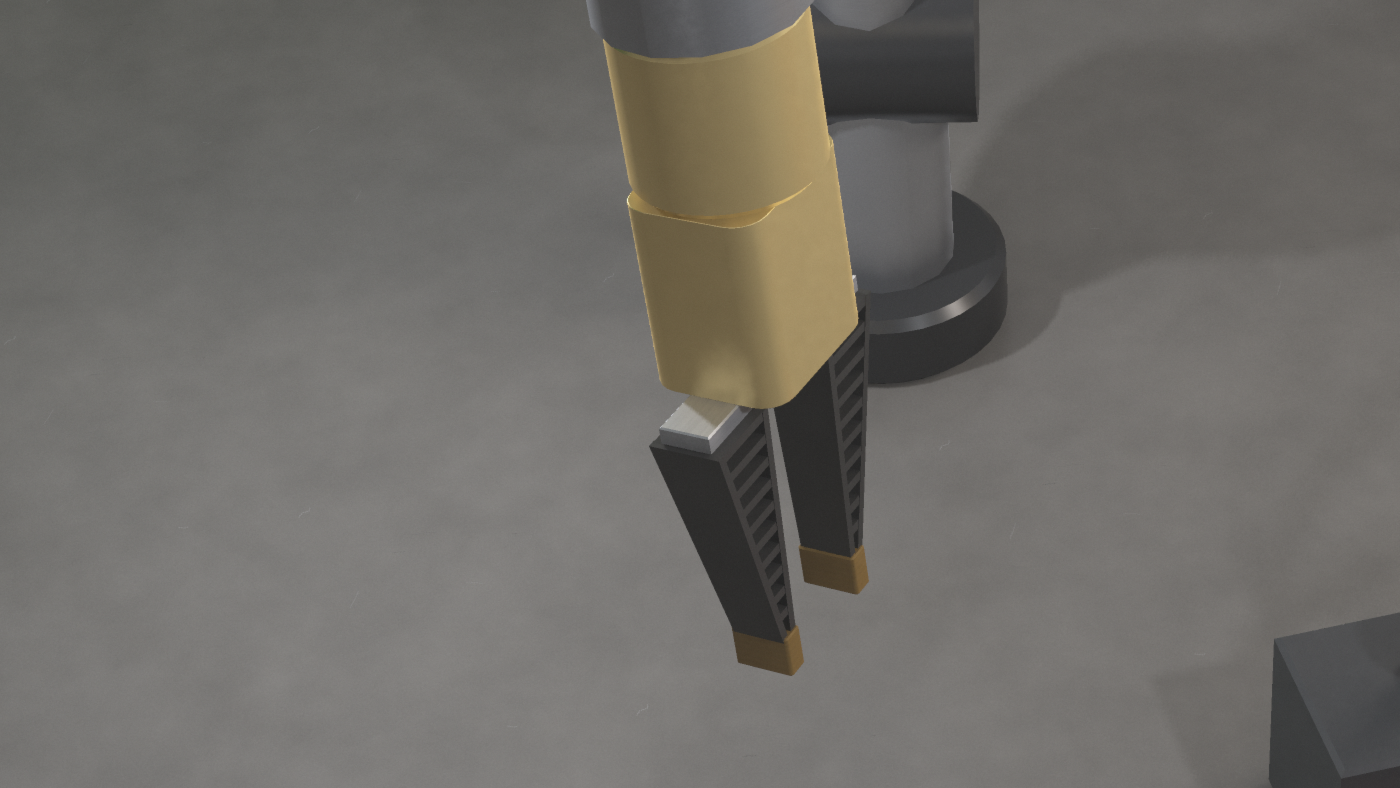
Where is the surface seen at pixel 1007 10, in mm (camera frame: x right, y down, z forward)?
(148, -184, 1705)

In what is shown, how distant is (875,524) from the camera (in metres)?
1.44

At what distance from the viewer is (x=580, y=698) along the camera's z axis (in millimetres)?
1381

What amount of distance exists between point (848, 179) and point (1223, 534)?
21.1cm

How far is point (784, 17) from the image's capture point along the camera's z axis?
935 mm

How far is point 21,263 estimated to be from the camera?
5.306ft

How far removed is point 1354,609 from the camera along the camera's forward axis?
1384mm

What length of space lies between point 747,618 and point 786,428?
5.8cm

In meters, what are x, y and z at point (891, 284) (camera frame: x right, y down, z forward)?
(0.081, -0.046, 1.495)

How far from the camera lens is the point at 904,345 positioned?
1.49m

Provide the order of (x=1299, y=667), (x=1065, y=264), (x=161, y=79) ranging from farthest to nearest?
(x=161, y=79) → (x=1065, y=264) → (x=1299, y=667)

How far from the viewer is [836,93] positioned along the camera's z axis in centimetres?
142.0

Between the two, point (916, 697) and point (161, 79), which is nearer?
point (916, 697)

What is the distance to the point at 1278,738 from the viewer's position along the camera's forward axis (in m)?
1.29

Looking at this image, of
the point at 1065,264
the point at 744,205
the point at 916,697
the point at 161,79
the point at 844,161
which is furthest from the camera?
the point at 161,79

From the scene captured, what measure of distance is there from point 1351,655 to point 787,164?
1.299ft

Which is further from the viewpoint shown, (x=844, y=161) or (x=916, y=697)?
(x=844, y=161)

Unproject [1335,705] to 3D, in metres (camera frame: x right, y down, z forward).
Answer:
(0.222, 0.109, 1.241)

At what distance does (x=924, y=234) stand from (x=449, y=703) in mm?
286

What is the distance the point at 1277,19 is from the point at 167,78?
0.53m

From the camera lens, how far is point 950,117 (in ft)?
4.71

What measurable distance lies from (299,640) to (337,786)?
0.273 feet

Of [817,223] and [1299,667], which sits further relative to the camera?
[1299,667]
